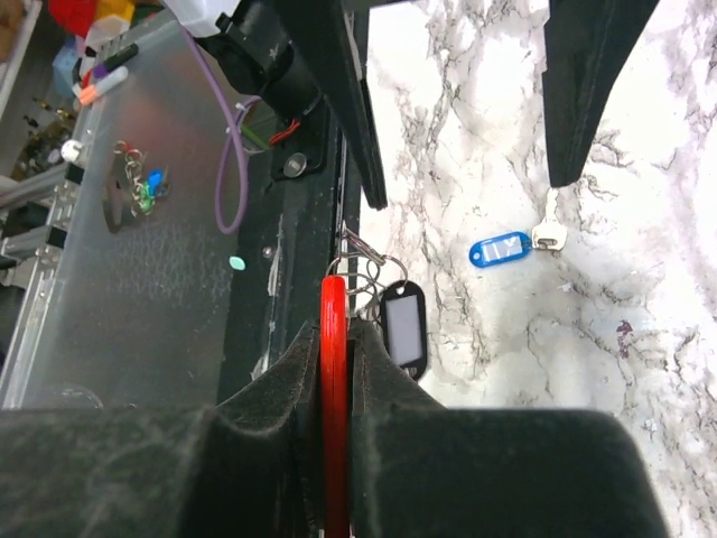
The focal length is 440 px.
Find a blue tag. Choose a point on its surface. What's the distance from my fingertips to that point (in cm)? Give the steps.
Where the fingertips would meet: at (344, 330), depth ≈ 14.9 cm
Blue tag: at (509, 247), depth ≈ 34.4 cm
Forward = object depth - fingertip depth = 34.4 - 14.9 = 19.5 cm
Right of the fingertips ≈ 12.1 cm
Down from the fingertips ≈ -3.9 cm
Distance = √(forward² + right² + down²) = √(19.5² + 12.1² + (-3.9)²) = 23.3 cm
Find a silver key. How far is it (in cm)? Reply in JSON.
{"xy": [549, 235], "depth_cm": 33.3}
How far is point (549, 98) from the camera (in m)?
0.166
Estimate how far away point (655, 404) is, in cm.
27.1
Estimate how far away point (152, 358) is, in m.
0.510
